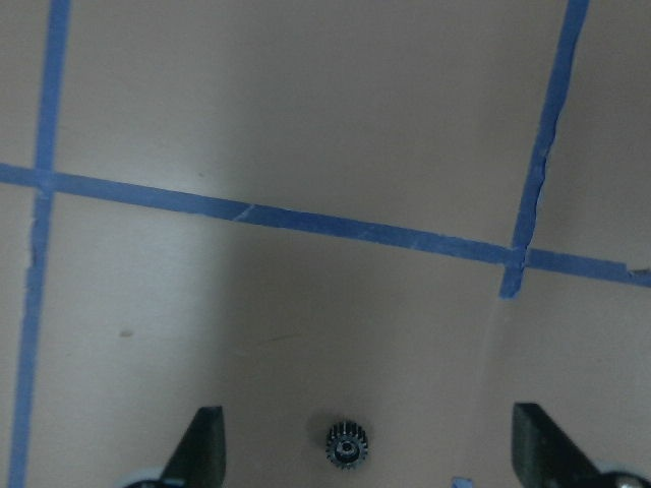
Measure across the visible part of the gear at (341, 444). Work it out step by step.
Real size ~ 2.1 cm
Edges: (327, 444), (367, 444)
Apparent size = 367 - 327 = 40 px
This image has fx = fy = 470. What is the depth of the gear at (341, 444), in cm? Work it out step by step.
Distance from the camera = focal length * real size / apparent size = 470 * 2.1 / 40 = 24.7 cm
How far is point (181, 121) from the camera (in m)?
0.223
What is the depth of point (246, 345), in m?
0.238
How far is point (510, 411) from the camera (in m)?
0.241
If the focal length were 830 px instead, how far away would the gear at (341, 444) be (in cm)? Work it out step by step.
Distance from the camera = focal length * real size / apparent size = 830 * 2.1 / 40 = 43.6 cm
